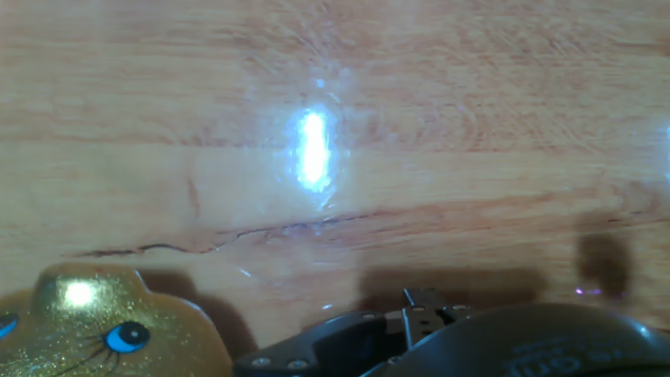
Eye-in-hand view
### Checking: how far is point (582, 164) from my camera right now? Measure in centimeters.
24.8 centimeters

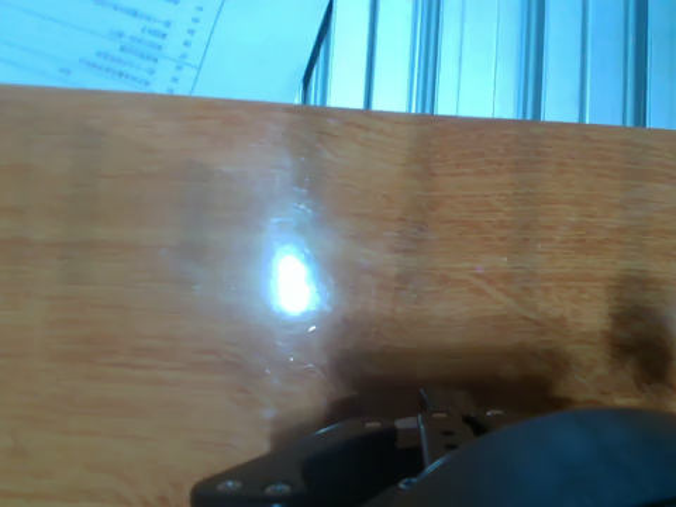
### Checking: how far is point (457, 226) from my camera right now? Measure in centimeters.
26.2 centimeters

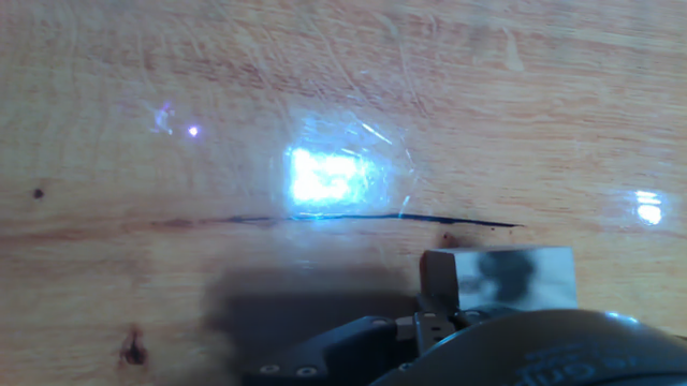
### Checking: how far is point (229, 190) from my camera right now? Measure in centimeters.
23.8 centimeters

